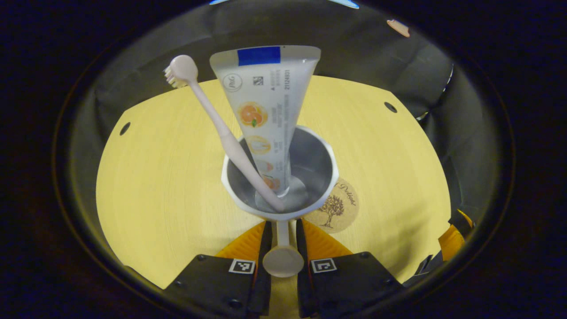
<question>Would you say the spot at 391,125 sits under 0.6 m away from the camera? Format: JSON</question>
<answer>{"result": true}</answer>
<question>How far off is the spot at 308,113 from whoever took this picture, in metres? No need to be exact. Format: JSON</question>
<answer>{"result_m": 0.28}</answer>
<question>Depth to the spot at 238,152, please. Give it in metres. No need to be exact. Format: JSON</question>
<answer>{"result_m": 0.09}</answer>
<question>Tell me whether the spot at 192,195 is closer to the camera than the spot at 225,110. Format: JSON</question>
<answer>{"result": true}</answer>
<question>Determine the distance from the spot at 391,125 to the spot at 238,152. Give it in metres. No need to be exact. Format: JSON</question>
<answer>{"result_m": 0.42}</answer>
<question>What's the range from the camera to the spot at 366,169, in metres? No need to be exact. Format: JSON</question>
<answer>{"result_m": 0.23}</answer>
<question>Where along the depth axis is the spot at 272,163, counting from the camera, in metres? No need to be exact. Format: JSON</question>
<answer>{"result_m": 0.10}</answer>
